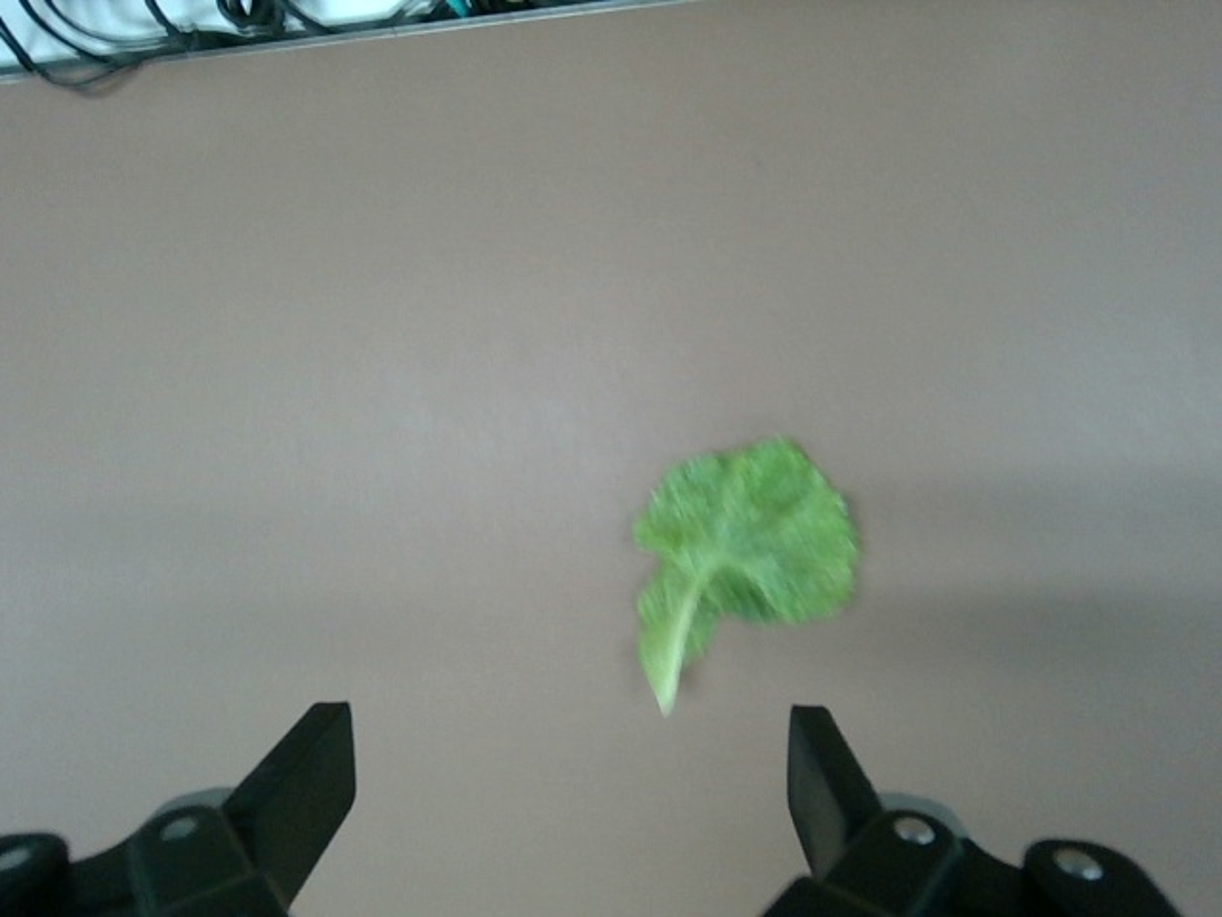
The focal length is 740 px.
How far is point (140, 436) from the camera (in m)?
0.532
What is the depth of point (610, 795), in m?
0.474
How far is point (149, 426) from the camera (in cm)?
53.1
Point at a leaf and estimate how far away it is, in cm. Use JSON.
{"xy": [749, 530], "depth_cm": 44.2}
